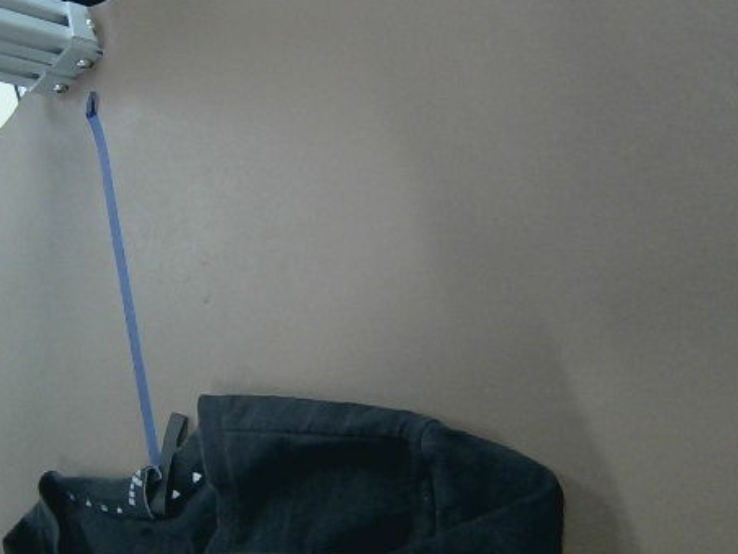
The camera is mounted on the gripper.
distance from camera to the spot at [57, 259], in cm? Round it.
53 cm
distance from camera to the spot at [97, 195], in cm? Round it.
50 cm
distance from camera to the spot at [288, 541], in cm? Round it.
36 cm
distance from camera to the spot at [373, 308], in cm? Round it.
34 cm
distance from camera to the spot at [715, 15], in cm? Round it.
25 cm
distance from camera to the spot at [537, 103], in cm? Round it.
29 cm
